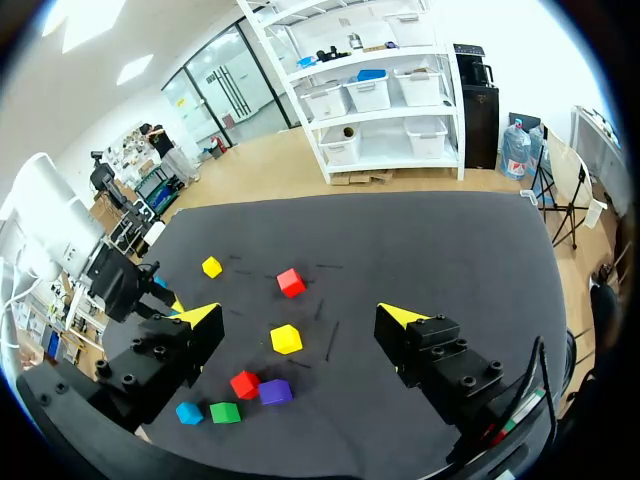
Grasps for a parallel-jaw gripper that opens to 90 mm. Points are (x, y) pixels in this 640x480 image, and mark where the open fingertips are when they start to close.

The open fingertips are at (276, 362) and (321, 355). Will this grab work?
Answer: No

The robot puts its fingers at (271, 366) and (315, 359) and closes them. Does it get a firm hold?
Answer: No

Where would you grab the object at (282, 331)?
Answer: [[270, 348], [312, 340]]

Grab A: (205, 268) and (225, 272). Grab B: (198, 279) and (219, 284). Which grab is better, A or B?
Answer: A

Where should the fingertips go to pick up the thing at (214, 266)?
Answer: [[204, 283], [225, 257]]

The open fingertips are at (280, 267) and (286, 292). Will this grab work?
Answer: No

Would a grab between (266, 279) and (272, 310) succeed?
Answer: No

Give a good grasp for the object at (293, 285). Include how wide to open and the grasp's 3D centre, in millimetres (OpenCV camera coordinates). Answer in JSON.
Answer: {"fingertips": [[279, 292], [309, 277]], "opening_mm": 54, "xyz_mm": [-20, 84, 333]}

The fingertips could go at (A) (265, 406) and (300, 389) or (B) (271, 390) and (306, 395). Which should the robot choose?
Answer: A

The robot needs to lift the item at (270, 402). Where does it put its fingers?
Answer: [[275, 375], [288, 410]]

